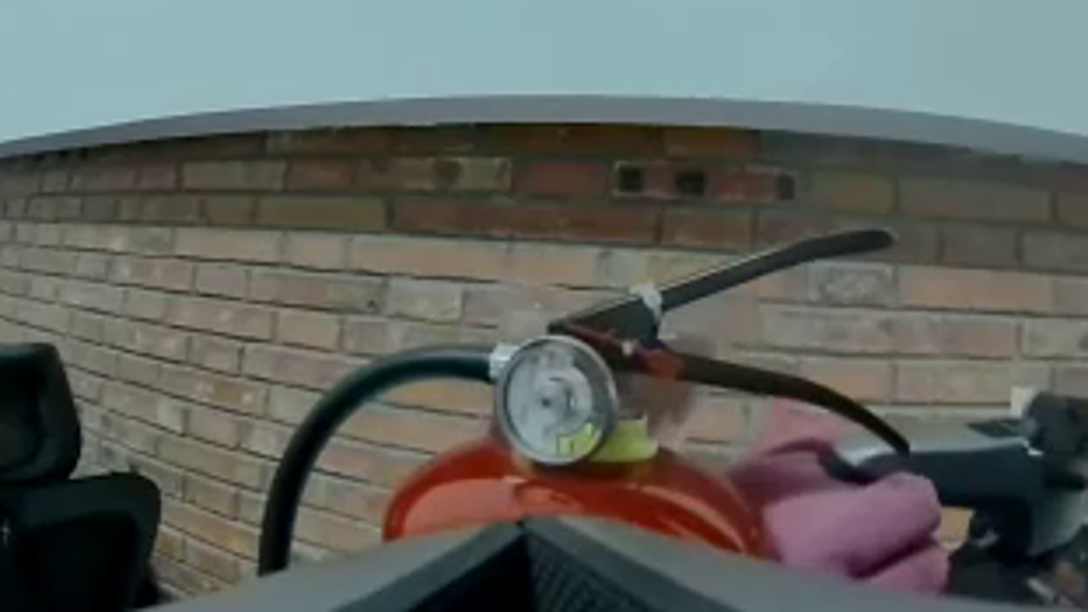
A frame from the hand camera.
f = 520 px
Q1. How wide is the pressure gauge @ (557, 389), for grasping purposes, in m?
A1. Around 0.034 m.

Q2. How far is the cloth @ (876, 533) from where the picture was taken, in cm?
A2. Around 14.7 cm.

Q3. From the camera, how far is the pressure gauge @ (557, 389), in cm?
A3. Around 14.7 cm.

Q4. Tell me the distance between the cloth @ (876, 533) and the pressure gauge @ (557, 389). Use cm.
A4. Around 12.4 cm.

